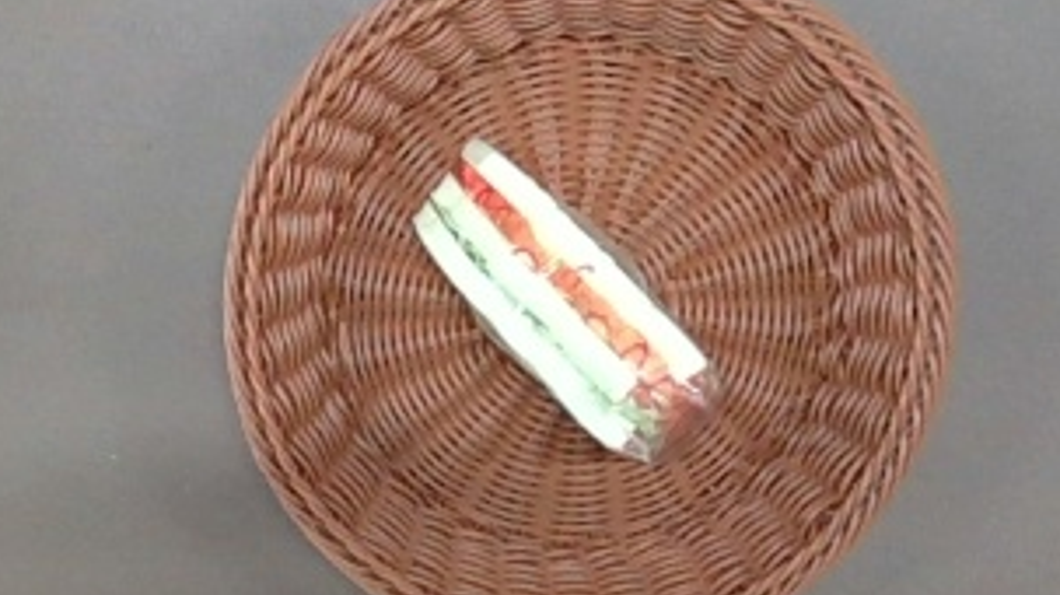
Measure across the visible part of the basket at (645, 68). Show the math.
True size ≈ 28.8 cm
Edges: (234, 249), (949, 338)
Size in the image = √((949 − 234)² + (338 − 249)²) = 721 px
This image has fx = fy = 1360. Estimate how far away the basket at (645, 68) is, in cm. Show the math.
Distance from the camera = focal length × true size ÷ size in the image = 1360 × 28.8 ÷ 721 = 54.3 cm
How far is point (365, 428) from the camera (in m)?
0.600
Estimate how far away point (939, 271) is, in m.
0.535
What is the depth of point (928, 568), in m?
0.623
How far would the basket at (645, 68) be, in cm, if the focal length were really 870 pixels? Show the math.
Distance from the camera = focal length × true size ÷ size in the image = 870 × 28.8 ÷ 721 = 34.8 cm
